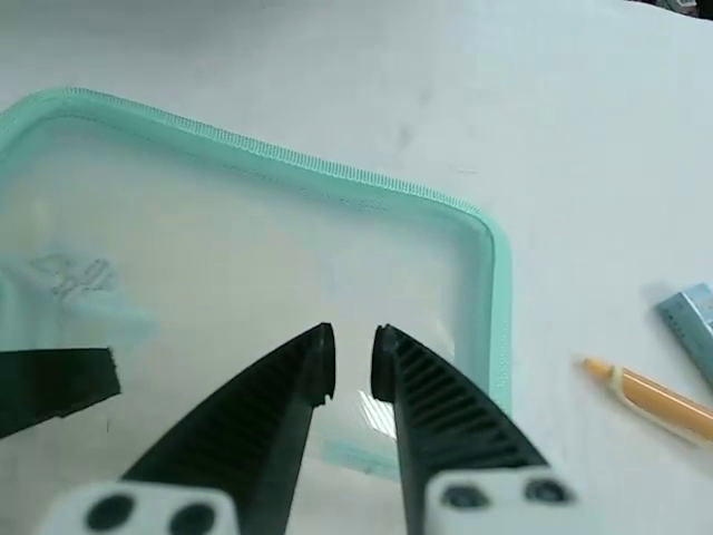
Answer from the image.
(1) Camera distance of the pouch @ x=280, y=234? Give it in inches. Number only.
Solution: 8.7
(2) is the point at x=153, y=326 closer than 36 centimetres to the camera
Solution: yes
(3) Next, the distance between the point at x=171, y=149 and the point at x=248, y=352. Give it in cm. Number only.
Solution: 10.3
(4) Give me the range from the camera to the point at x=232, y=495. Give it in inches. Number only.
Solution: 3.1
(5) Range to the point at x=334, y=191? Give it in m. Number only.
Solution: 0.235
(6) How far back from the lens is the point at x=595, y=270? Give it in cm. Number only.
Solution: 23.3
